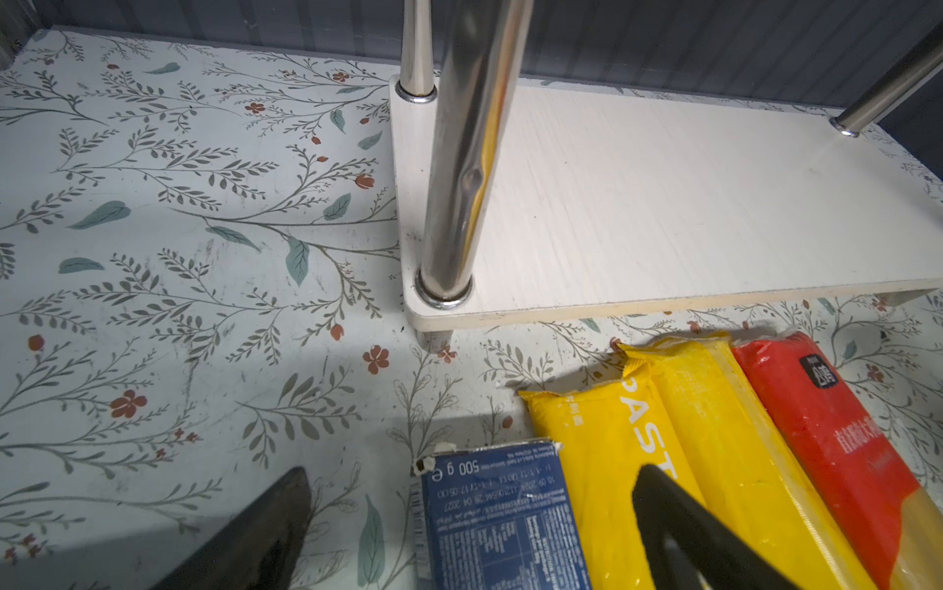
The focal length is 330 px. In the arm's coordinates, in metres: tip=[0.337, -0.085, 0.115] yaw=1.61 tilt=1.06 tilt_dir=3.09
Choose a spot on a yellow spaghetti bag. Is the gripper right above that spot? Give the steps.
Yellow spaghetti bag: at (758, 490)
Going straight down, the gripper lands at: (446, 499)
Offset right in the image ≈ 0.174 m
Offset up in the image ≈ 0.006 m
Image right, in the arm's axes = (cos(yaw), sin(yaw)) = (cos(1.61), sin(1.61)) = (-0.039, 0.999)
Image up, in the arm's axes = (-sin(yaw), cos(yaw)) = (-0.999, -0.039)
Move = offset right × image right + offset up × image up = 0.174 × (-0.039, 0.999) + 0.006 × (-0.999, -0.039) = (-0.013, 0.174) m
New position = tip + move = (0.337, -0.085) + (-0.013, 0.174) = (0.324, 0.089) m
Distance to move = √((-0.013)² + 0.174²) = 0.174 m
Lined up (within 0.02 m)? 0.174 ≥ 0.02, so no
